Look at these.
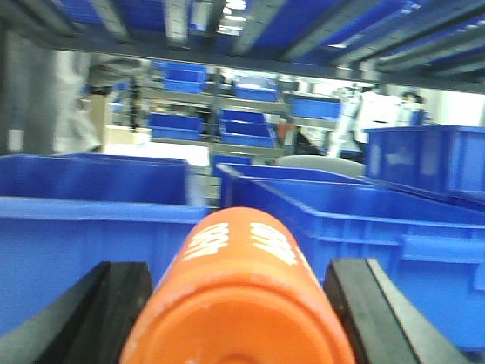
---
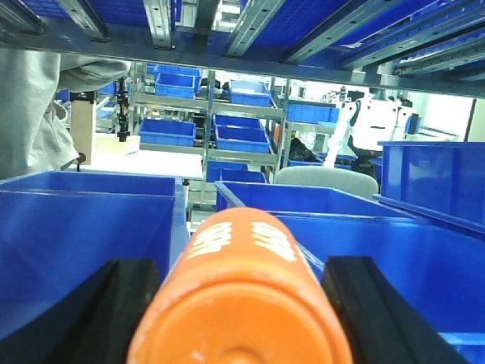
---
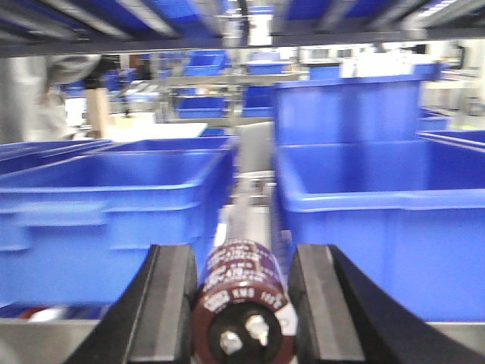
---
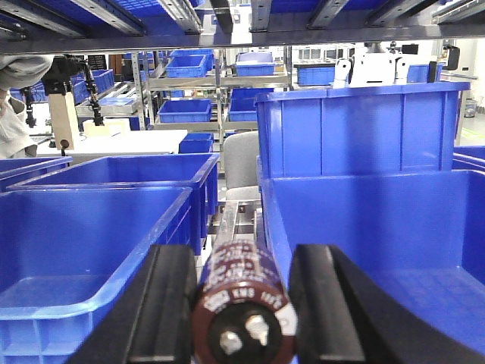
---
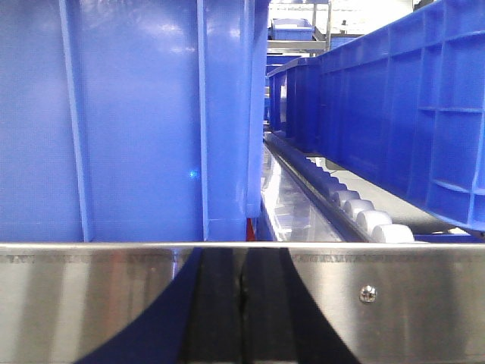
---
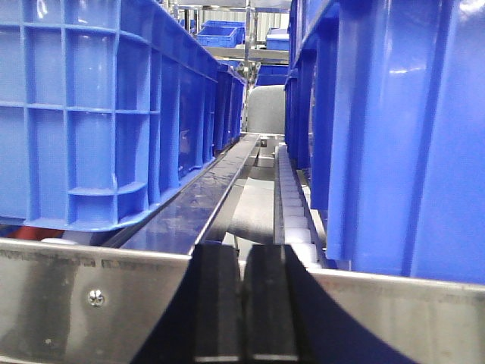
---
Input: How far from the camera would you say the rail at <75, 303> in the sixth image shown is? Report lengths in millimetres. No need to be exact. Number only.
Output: 200
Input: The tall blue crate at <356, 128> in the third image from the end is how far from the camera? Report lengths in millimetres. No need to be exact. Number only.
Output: 618
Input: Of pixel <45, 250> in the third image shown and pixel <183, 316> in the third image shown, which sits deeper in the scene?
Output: pixel <45, 250> in the third image shown
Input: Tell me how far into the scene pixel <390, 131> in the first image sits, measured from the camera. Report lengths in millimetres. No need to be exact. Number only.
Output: 1227
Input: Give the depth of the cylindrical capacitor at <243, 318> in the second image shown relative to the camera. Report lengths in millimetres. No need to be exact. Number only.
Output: 85
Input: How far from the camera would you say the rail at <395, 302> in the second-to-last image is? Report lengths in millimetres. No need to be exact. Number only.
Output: 207
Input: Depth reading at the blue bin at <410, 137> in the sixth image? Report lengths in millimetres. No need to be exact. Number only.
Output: 203
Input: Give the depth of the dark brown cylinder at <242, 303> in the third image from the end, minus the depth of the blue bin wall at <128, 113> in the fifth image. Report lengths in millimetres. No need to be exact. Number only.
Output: -117
